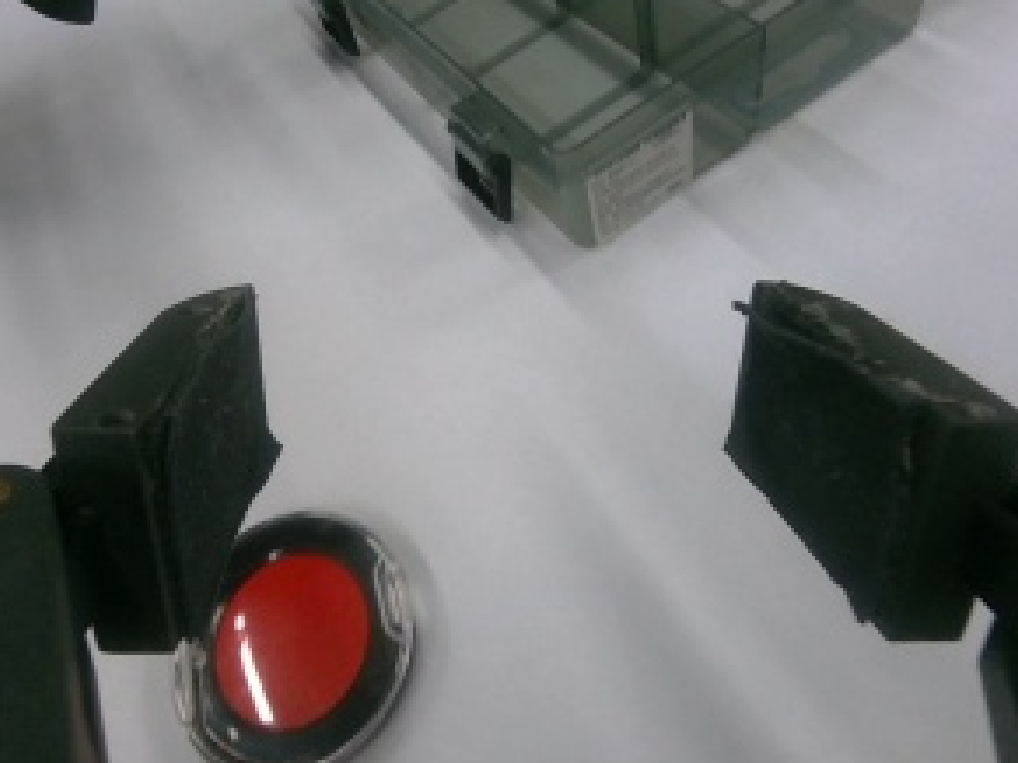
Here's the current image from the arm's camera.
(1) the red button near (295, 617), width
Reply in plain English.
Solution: 39mm wide.
